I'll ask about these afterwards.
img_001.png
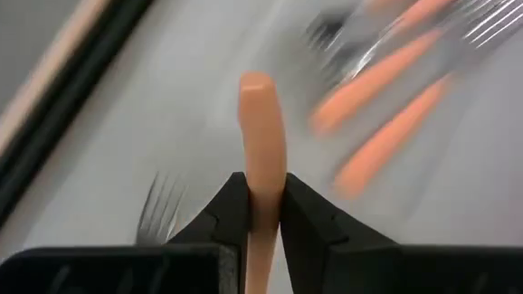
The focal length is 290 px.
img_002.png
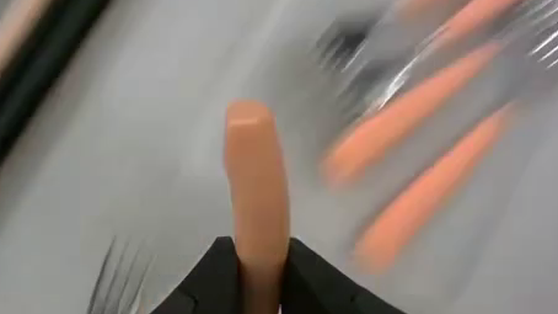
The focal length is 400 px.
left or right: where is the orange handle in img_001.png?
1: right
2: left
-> 1
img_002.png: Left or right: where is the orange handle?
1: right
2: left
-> 1
